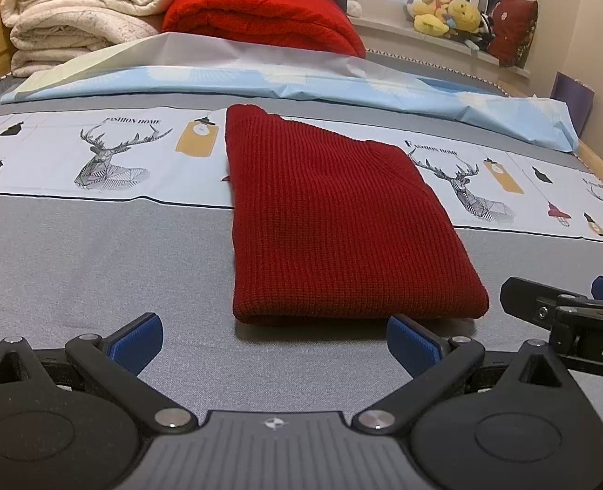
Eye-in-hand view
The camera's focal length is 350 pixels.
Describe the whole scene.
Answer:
A folded red ribbed knit item lies on a grey surface crossed by a white strip with printed pictures. Behind it are a pale blue and cream sheet, folded bedding and some plush toys on a ledge. A black gripper with blue pads reaches in from the bottom.
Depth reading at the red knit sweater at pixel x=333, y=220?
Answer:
33.4 cm
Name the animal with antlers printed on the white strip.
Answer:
A deer.
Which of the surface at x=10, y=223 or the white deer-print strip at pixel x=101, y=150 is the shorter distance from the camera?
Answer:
the surface at x=10, y=223
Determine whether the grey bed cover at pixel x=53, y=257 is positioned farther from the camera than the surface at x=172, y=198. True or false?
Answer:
false
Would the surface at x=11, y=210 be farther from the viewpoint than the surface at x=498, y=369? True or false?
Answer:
true
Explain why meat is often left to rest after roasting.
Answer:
Resting helps the meat keep more of its juices when it is sliced.
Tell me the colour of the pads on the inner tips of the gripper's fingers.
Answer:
The pads are blue.
